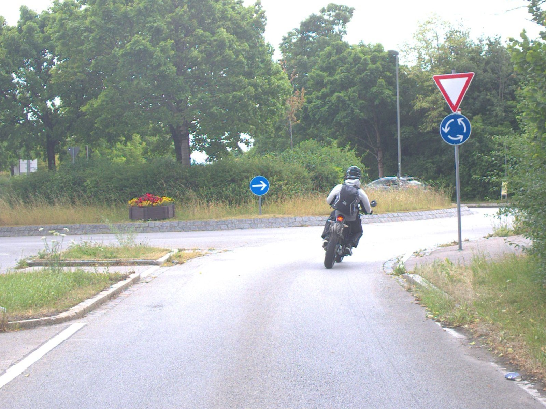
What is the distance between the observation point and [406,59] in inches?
2604

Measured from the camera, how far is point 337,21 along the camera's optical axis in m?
79.6

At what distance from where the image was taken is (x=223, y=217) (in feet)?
114

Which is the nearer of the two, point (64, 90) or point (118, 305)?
point (118, 305)

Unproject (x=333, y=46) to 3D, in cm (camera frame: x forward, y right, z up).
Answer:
(7829, 405, 1055)

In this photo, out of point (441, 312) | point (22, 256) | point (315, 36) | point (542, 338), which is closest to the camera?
point (542, 338)

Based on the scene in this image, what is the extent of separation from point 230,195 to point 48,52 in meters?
9.13

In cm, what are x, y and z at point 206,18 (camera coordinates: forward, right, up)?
(3714, -212, 587)

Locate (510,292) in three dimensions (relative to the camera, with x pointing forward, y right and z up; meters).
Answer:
(14.57, 2.96, -1.10)

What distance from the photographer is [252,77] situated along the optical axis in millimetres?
38308

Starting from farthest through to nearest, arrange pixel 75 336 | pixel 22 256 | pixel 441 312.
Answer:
pixel 22 256, pixel 441 312, pixel 75 336

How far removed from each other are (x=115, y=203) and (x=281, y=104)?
20.9 feet

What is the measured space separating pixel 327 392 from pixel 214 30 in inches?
1156

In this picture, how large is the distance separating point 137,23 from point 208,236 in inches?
326

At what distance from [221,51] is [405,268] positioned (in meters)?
17.3

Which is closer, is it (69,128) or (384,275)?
(384,275)

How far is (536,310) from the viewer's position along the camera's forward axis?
13.0 m

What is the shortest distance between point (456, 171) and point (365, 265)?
44.3 meters

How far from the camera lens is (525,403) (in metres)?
8.06

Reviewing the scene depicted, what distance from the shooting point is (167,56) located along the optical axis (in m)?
34.7

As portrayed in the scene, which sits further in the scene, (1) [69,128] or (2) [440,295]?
(1) [69,128]

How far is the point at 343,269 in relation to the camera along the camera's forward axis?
20357 mm

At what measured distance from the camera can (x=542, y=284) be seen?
14688mm
